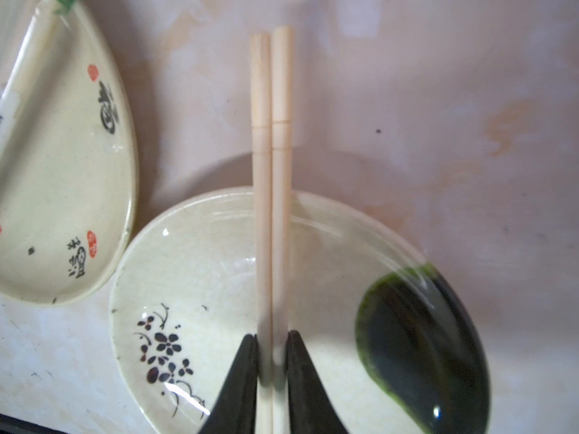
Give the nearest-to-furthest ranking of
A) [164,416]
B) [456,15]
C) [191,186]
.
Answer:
[456,15] → [191,186] → [164,416]

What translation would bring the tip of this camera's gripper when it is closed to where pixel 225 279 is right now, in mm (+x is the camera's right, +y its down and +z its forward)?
(-21, -23, 5)

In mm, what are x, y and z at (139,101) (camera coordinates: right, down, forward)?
(-59, -42, 89)

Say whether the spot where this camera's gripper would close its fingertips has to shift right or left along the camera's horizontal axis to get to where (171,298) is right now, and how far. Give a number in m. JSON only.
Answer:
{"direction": "left", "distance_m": 0.048}

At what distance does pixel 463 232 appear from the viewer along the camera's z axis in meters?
0.087

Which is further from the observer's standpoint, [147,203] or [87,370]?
[87,370]

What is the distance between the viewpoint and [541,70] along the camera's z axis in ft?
0.233

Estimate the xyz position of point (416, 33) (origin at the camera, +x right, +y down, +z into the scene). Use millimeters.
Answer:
(37, -50, 72)

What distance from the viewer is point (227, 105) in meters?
0.086

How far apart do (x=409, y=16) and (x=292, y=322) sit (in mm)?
105

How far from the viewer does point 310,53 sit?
0.078m

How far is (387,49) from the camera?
75mm

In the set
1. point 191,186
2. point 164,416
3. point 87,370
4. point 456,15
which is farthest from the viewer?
point 87,370

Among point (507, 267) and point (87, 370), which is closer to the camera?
point (507, 267)

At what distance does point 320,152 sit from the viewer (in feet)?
0.282

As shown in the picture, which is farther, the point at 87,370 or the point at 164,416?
the point at 87,370

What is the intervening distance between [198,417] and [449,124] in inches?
6.53

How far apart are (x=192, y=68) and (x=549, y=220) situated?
0.126m

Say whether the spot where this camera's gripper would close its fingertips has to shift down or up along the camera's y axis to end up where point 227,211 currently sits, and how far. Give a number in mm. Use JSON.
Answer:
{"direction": "up", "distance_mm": 50}

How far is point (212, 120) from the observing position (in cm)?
8.8

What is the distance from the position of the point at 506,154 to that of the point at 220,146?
93 millimetres

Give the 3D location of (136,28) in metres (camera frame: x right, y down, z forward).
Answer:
(-0.056, -0.064, 0.082)

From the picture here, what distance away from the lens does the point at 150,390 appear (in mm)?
119

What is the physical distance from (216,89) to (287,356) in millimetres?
91

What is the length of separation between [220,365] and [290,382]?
0.205 ft

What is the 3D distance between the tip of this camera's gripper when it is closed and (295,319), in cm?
1.3

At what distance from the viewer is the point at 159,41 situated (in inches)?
3.24
